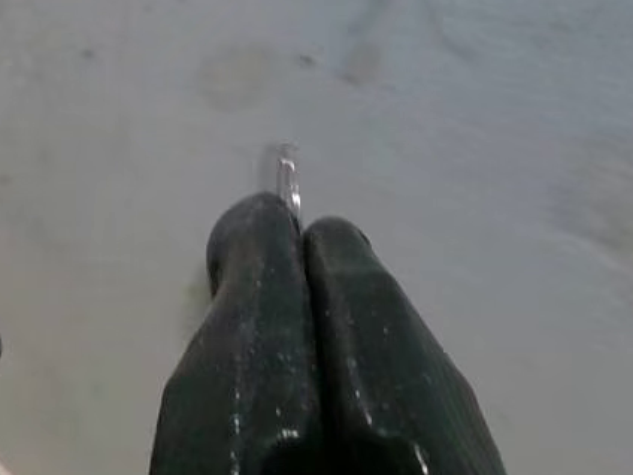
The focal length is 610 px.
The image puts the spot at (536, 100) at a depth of 11 inches.
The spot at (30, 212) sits 24 inches from the camera.
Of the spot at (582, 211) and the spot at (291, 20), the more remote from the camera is the spot at (291, 20).
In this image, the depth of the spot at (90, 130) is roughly 20 inches.
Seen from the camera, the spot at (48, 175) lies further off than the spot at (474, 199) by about 10 inches.
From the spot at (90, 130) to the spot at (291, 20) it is 9 inches.
